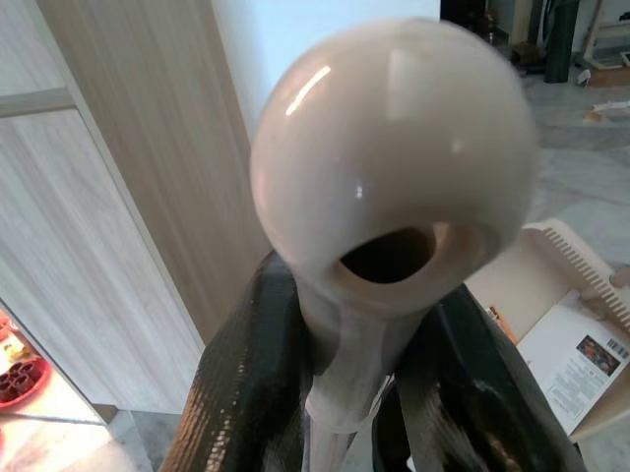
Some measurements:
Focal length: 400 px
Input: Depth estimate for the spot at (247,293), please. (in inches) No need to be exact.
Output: Approx. 3 inches
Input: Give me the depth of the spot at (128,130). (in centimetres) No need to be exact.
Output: Approx. 55 centimetres
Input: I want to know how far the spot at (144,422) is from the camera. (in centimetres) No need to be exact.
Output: Approx. 94 centimetres
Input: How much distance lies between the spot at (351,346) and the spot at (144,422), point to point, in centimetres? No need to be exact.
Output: Approx. 107 centimetres
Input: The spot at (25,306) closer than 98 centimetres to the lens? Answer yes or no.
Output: Yes
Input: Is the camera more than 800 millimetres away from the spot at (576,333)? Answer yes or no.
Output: No
